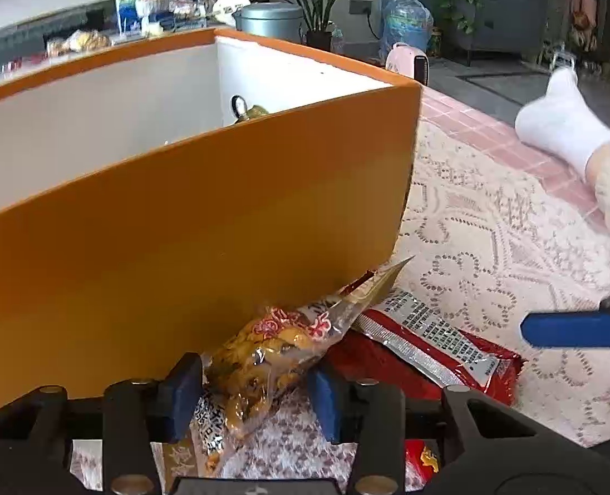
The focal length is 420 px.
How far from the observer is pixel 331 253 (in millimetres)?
208

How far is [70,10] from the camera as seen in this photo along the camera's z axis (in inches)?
50.24

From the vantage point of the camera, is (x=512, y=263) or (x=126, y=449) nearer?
(x=126, y=449)

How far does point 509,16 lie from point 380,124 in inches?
117.48

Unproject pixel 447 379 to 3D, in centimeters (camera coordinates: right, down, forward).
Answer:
(6.1, 5.4, 16.1)

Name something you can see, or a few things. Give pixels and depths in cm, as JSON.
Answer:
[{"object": "red packets", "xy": [431, 346], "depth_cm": 17.7}, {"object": "orange box", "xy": [142, 257], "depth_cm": 13.3}]

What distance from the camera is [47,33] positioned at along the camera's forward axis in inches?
50.12

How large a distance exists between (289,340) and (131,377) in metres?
0.08

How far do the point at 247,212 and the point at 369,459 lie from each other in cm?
10.7

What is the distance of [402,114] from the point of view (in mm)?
188

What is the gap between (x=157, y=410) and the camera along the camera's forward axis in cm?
9.0

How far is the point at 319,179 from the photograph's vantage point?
0.17 m

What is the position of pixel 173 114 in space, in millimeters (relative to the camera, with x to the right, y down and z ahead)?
(-107, -113, 323)

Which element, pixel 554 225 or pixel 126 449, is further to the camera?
pixel 554 225

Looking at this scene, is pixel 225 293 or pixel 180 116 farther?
pixel 180 116

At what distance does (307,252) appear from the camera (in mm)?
194

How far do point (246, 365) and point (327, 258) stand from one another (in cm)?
9.2

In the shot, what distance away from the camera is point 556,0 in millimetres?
2637
